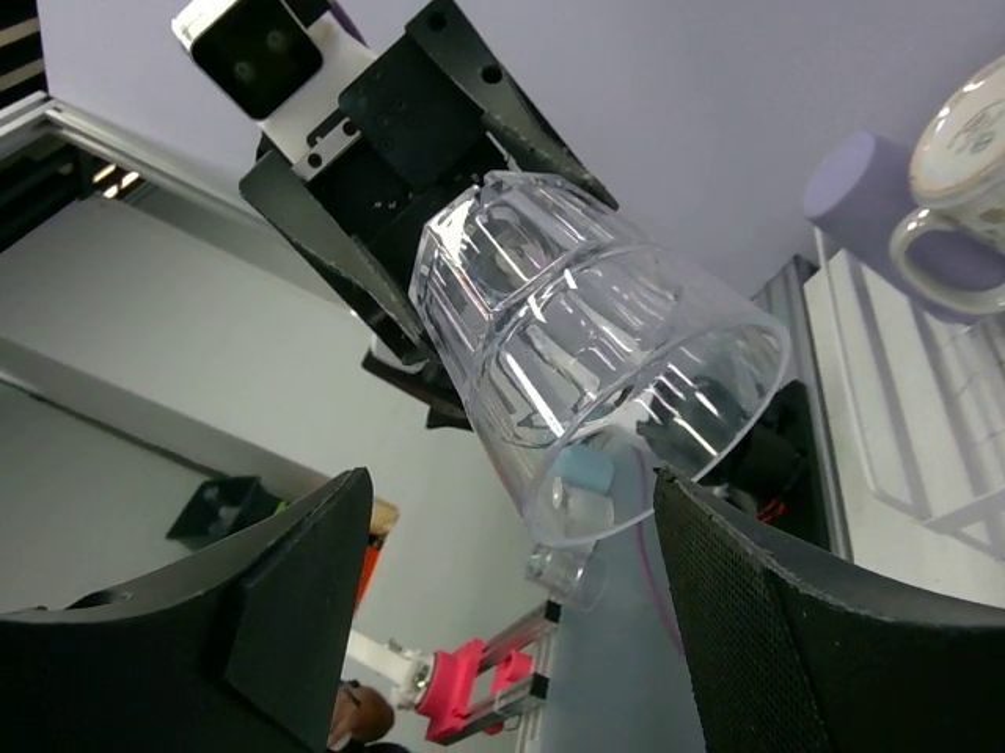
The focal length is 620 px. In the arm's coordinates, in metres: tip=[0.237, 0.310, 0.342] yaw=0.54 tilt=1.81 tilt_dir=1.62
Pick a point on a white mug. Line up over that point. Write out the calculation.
White mug: at (958, 163)
Spot straight below the gripper: (544, 477)
Gap right in the picture ≈ 0.165 m
Gap up in the picture ≈ 0.181 m
Picture right, in the arm's axes = (cos(yaw), sin(yaw)) = (cos(0.54), sin(0.54)) = (0.858, 0.514)
Picture up, in the arm's axes = (-sin(yaw), cos(yaw)) = (-0.514, 0.858)
Move = gap right × picture right + gap up × picture up = 0.165 × (0.858, 0.514) + 0.181 × (-0.514, 0.858) = (0.049, 0.240) m
New position = tip + move = (0.237, 0.310) + (0.049, 0.240) = (0.286, 0.550) m
Distance to move = √(0.049² + 0.240²) = 0.245 m
Already lined up (within 0.02 m)? 0.245 ≥ 0.02, so no
